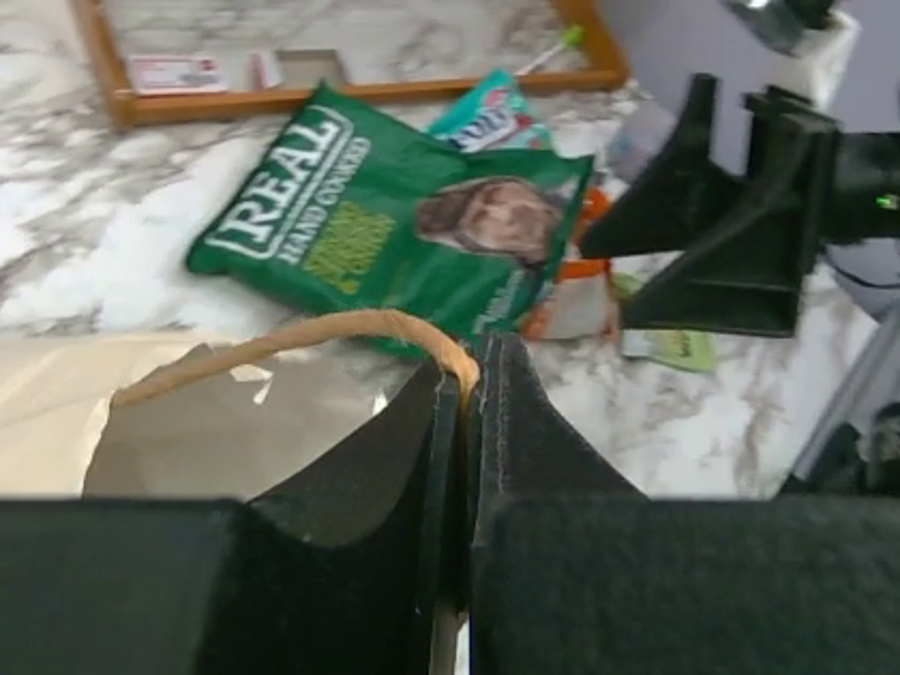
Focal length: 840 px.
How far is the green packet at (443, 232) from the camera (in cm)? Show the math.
Real span ≈ 22.1 cm
Opposite edges: (248, 179), (558, 264)
Apparent span = √((558 - 248)² + (264 - 179)²) = 321 px
Depth = focal length · real span / apparent span = 840 · 22.1 / 321 = 57.8 cm
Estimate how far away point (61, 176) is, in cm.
55.9
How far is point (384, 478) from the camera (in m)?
0.082
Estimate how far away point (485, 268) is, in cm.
57.5
